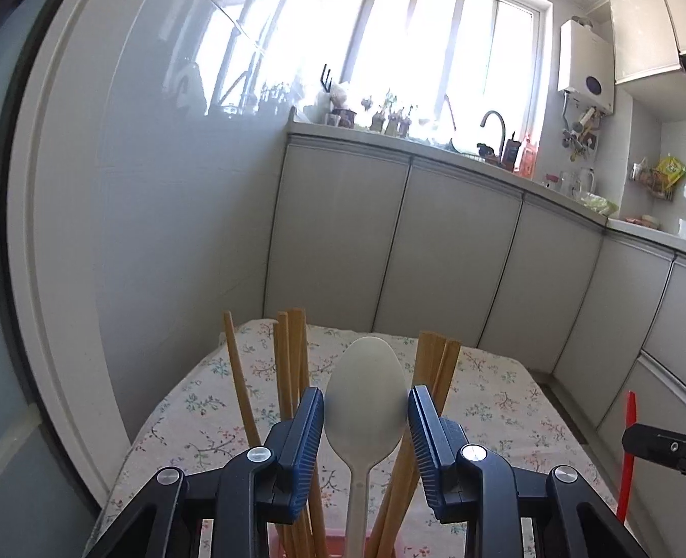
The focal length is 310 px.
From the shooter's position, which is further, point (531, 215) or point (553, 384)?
point (553, 384)

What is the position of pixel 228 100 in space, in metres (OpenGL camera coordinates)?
(-0.232, 0.361, -0.520)

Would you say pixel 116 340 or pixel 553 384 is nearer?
pixel 116 340

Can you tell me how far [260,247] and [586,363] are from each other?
1217 millimetres

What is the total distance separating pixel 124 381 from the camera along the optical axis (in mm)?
375

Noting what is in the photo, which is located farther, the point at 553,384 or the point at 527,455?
the point at 553,384

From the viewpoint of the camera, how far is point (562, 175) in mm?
1249

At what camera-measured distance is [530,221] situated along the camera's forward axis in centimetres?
91.7

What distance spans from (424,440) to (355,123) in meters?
1.598

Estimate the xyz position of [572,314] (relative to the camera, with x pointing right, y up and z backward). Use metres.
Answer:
(0.899, -0.113, -0.978)

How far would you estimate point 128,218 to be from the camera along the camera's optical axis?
13.83 inches

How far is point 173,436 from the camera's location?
0.265 m

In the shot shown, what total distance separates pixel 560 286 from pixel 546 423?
76.5 centimetres

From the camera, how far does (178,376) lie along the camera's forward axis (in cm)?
55.3

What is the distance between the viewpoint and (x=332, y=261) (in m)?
1.029

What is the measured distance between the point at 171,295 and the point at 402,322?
77.0cm

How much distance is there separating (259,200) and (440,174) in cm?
55.3

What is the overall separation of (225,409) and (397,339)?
0.361 m

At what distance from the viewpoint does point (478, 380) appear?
505 mm

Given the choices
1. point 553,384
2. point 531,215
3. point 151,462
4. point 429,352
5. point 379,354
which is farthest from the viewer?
point 553,384

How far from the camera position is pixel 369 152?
0.924 m

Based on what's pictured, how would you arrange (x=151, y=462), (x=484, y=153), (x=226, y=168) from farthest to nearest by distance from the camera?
1. (x=484, y=153)
2. (x=226, y=168)
3. (x=151, y=462)

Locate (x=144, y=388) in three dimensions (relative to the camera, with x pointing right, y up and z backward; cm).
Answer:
(-34.6, -17.4, -43.2)
